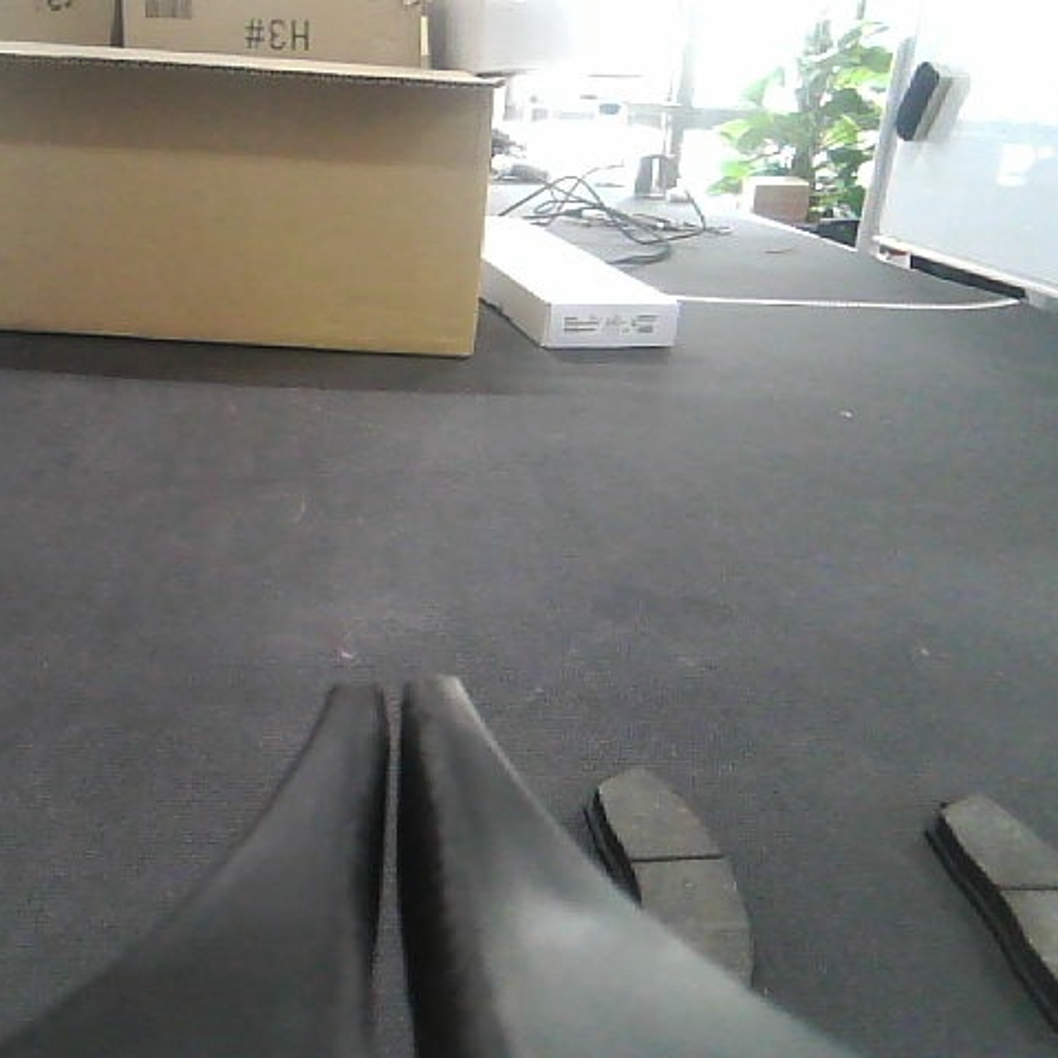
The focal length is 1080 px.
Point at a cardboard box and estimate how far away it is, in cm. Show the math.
Location: (153, 192)
Opposite edges: (184, 337), (201, 56)
Size in pixels = sqrt((201 - 184)^2 + (337 - 56)^2) = 282 px
Actual size ≈ 24.8 cm
Distance = focal length * actual size / size in pixels = 1080 * 24.8 / 282 = 95.0 cm
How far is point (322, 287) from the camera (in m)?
0.977
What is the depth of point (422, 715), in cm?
10.9
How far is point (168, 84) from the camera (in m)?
0.907
